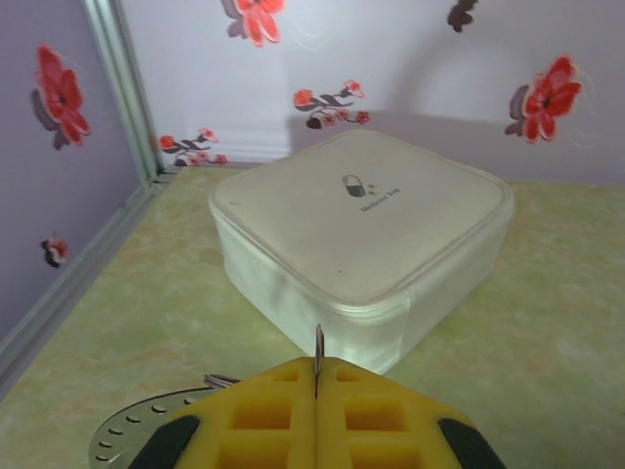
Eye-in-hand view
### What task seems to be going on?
The gripper seems to be reaching toward a white medicine case, but the exact task isn't clear.

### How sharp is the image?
Slightly soft and grainy

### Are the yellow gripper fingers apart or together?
Together

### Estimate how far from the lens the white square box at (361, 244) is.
31.8 centimeters

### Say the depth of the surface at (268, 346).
35.0 centimeters

